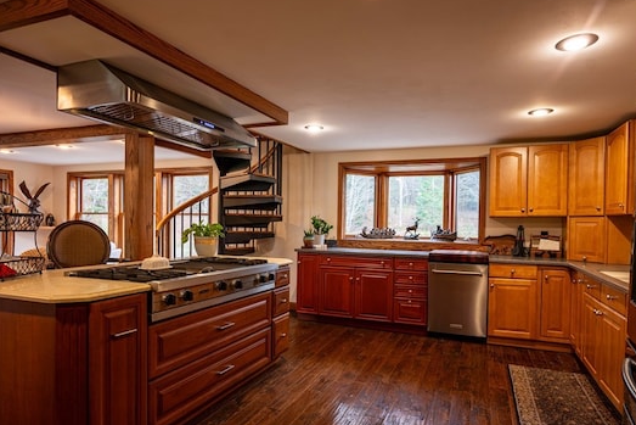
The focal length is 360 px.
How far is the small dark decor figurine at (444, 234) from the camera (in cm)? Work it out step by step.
Edge pixels: (433, 231), (455, 240)
Real span: about 31.3 cm
Span in the image = sqrt((455 - 433)^2 + (240 - 231)^2) = 24 px
Depth = focal length * real span / span in the image = 360 * 31.3 / 24 = 469.5 cm
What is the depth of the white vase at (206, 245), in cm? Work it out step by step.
Edge pixels: (194, 246), (218, 246)
Real span: about 21.3 cm
Span in the image = 218 - 194 = 24 px
Depth = focal length * real span / span in the image = 360 * 21.3 / 24 = 319.5 cm
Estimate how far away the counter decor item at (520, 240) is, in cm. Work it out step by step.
Edge pixels: (519, 224), (519, 257)
Real span: about 37.1 cm
Span in the image = 257 - 224 = 33 px
Depth = focal length * real span / span in the image = 360 * 37.1 / 33 = 404.7 cm
